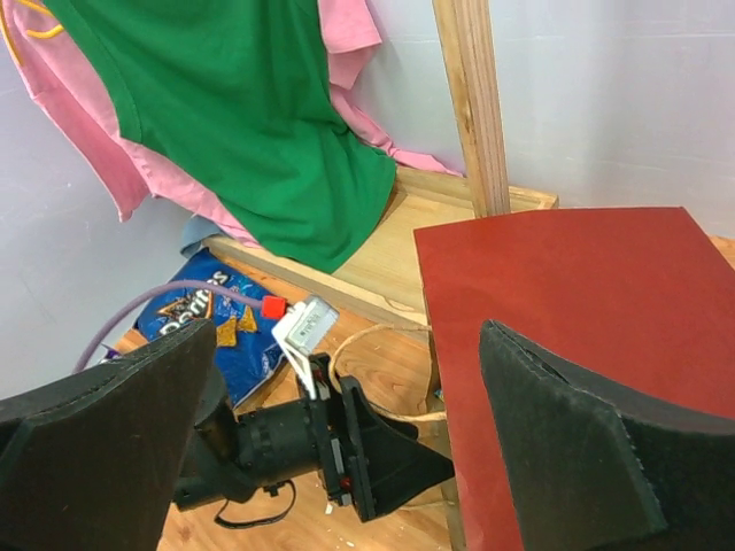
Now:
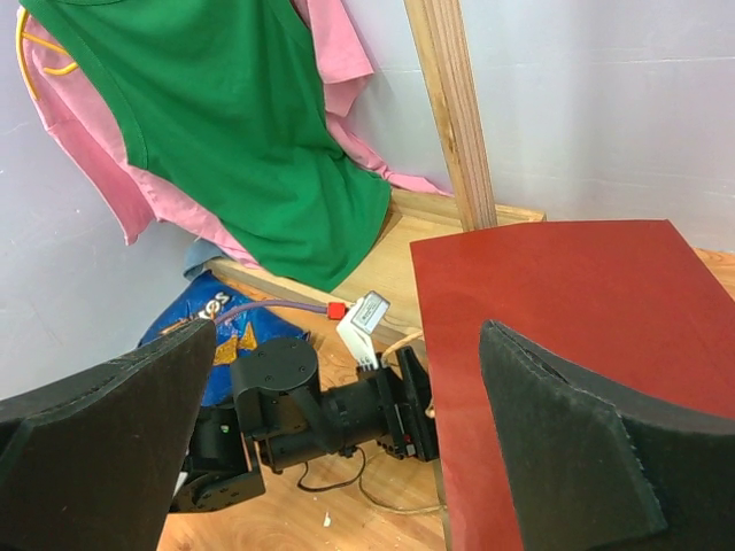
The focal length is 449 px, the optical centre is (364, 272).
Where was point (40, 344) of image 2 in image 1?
[34, 323]
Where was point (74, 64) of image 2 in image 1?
[59, 27]
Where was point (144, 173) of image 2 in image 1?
[138, 147]
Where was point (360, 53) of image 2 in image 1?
[367, 20]
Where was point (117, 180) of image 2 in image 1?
[110, 154]
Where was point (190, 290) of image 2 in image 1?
[187, 269]
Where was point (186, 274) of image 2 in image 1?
[183, 252]
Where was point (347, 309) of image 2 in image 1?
moved
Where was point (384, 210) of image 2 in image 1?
[388, 189]
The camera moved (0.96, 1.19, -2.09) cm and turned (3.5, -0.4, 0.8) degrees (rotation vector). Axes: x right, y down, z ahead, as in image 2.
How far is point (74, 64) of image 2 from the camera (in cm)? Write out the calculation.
Match in image 1: (59, 27)
Lens distortion: small
With the camera's turn undone = (59, 27) rotated by (-3.5, 0.4, -0.8) degrees = (70, 67)
Parallax in x = 70 − 74 = -4 px, too small to triangulate
Depth by eye ≈ 51.4 cm
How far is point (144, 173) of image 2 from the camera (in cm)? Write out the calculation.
Match in image 1: (138, 147)
Lens distortion: small
With the camera's turn undone = (138, 147) rotated by (-3.5, 0.4, -0.8) degrees = (144, 180)
Parallax in y = 180 − 173 = 7 px, too small to triangulate
Depth by eye ≈ 60.7 cm
